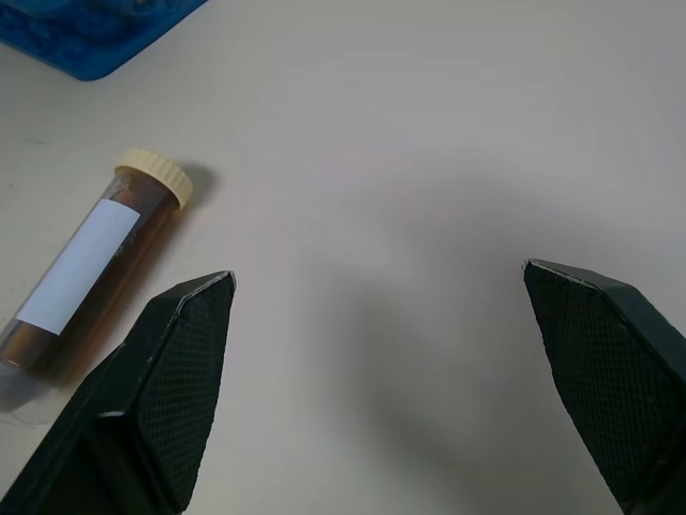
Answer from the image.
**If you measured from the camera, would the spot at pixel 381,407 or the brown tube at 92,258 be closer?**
The spot at pixel 381,407

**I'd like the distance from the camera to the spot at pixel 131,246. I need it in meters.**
Roughly 0.177 m

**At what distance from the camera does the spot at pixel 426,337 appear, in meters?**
Roughly 0.143 m

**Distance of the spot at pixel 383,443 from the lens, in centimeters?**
Roughly 12.4 cm

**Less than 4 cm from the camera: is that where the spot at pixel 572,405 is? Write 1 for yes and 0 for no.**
0

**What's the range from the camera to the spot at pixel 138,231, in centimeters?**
Roughly 17.9 cm

